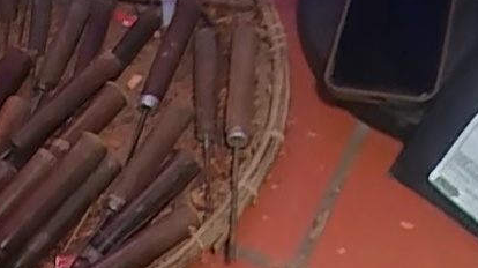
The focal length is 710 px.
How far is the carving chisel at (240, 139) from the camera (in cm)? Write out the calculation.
Edge pixels: (246, 23), (229, 262)
Actual size ≈ 17.8 cm
Apparent size = √((246 − 229)² + (262 − 23)²) = 240 px
Depth = focal length × actual size / apparent size = 710 × 17.8 / 240 = 52.7 cm
